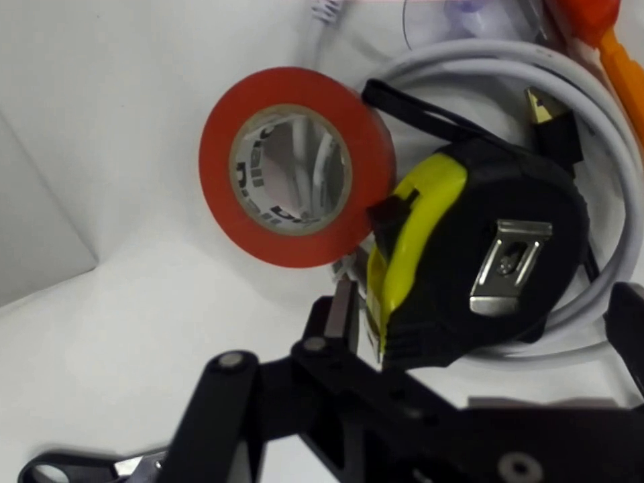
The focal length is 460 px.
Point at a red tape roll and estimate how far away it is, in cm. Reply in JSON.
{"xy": [282, 91], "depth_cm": 14.5}
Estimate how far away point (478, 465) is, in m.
0.072
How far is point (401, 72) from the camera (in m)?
0.163
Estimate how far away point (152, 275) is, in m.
0.202
